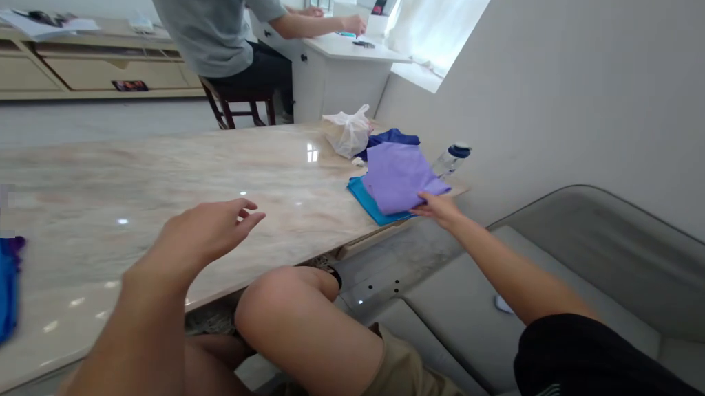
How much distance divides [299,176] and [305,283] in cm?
48.6

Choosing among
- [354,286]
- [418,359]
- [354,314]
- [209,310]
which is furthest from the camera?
[354,286]

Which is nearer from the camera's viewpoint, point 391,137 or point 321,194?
point 321,194

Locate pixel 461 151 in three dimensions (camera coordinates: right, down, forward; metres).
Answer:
(0.323, -0.181, 0.637)

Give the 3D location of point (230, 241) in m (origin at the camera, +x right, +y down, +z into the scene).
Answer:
(-0.153, 0.073, 0.274)

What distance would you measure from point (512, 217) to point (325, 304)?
2.807 ft

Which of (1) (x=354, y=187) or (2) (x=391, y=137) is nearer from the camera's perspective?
(1) (x=354, y=187)

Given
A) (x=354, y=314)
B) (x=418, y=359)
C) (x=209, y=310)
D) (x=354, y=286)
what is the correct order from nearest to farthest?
(x=418, y=359) → (x=209, y=310) → (x=354, y=314) → (x=354, y=286)

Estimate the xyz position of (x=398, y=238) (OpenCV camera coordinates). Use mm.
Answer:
(257, 302, 1163)

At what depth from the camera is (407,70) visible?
119.5cm

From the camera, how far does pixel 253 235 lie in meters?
0.54

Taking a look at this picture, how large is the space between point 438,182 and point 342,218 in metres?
0.29

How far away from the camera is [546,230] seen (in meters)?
0.75

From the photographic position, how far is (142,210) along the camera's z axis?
1.723ft

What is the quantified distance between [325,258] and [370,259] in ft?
1.11

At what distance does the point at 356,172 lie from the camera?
780 mm

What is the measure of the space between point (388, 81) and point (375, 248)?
116.9 cm

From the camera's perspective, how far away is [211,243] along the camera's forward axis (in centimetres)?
25.2

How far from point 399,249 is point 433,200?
714mm

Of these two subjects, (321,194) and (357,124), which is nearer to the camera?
(321,194)

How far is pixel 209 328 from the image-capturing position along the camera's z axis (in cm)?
58.2

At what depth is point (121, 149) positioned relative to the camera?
689mm

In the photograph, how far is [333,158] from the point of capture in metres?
0.82
